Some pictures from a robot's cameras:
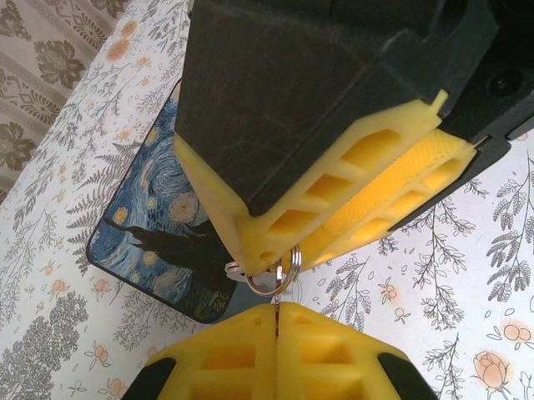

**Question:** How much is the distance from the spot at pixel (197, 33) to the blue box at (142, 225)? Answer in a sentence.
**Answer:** Taking depth into account, the spot at pixel (197, 33) and the blue box at (142, 225) are 18.2 cm apart.

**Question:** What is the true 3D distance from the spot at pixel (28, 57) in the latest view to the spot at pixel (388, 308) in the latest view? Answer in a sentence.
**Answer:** The distance from the spot at pixel (28, 57) in the latest view to the spot at pixel (388, 308) in the latest view is 53.1 cm.

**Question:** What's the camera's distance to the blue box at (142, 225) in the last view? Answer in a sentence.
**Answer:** The estimated depth of the blue box at (142, 225) in the last view from the camera is 23.0 cm.

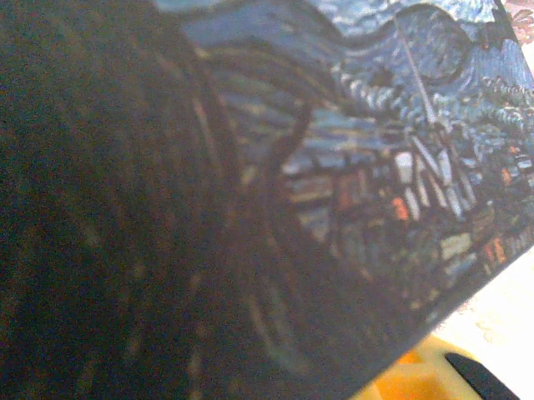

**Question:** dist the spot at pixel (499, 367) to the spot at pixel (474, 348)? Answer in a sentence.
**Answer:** The straight-line distance between the spot at pixel (499, 367) and the spot at pixel (474, 348) is 4.0 cm.

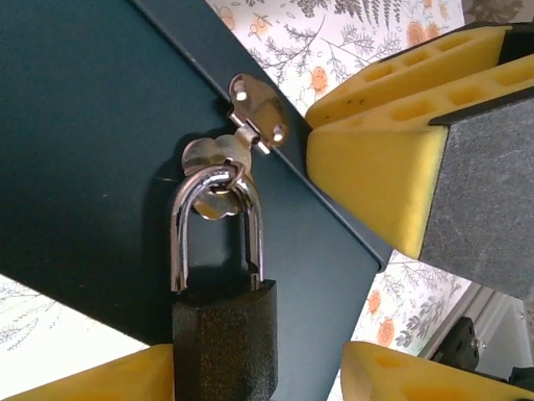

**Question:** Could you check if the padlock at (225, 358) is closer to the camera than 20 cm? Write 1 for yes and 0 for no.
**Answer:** 1

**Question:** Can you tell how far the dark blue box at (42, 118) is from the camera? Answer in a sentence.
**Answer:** The distance from the camera to the dark blue box at (42, 118) is 7.5 cm.

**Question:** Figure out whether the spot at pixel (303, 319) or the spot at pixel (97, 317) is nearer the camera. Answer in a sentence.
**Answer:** Weighing the spot at pixel (97, 317) against the spot at pixel (303, 319) for camera distance, the nearer is the spot at pixel (97, 317).

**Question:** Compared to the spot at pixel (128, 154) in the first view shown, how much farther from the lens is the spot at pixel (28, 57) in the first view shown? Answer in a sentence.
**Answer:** The depth of the spot at pixel (28, 57) in the first view shown minus the depth of the spot at pixel (128, 154) in the first view shown comes out to 5.7 cm.

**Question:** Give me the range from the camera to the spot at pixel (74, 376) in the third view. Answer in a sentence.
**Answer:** From where the picture was taken, the spot at pixel (74, 376) in the third view is about 7.2 cm away.

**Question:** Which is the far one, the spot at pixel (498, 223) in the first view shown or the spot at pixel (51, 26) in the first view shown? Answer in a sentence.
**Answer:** Between the spot at pixel (498, 223) in the first view shown and the spot at pixel (51, 26) in the first view shown, the one lying at greater depth is the spot at pixel (51, 26) in the first view shown.

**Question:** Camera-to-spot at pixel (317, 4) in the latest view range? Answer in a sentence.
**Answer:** Seen from the camera, the spot at pixel (317, 4) in the latest view lies at a depth of 32.6 cm.

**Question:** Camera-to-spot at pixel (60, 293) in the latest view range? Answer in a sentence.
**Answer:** From the lens, the spot at pixel (60, 293) in the latest view is about 7.7 cm away.

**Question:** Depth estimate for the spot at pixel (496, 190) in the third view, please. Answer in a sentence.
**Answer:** From where the picture was taken, the spot at pixel (496, 190) in the third view is about 9.2 cm away.

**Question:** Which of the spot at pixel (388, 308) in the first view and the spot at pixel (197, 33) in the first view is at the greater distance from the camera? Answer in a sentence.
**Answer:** Of the spot at pixel (388, 308) in the first view and the spot at pixel (197, 33) in the first view, the one with the larger depth is the spot at pixel (388, 308) in the first view.

